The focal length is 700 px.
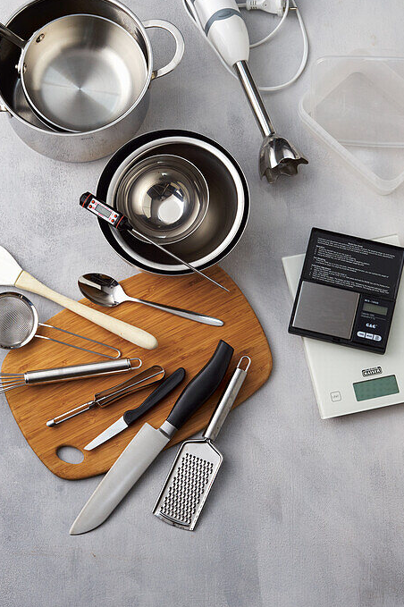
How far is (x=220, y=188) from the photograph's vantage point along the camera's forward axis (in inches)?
38.5

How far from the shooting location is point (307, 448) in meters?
1.05

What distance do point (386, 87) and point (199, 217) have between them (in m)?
0.38

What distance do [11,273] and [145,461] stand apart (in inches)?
13.3

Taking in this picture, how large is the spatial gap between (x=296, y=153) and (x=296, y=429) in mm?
406

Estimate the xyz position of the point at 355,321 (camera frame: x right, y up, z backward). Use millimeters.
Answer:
(221, -25, -1021)

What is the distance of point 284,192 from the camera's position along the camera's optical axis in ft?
3.54

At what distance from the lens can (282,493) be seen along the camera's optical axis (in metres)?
1.04

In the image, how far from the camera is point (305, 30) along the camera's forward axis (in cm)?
111

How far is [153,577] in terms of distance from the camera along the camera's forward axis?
102 centimetres

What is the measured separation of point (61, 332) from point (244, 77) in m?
0.47

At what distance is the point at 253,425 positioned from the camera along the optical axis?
1.04 metres

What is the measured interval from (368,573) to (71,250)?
25.1 inches

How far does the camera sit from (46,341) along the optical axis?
102 centimetres

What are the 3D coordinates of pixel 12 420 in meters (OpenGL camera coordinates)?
(-0.28, -0.17, -1.03)

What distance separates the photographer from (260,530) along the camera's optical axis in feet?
3.38

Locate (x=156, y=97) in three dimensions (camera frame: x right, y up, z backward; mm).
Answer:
(-72, 328, -1089)

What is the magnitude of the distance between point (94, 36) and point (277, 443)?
66 centimetres
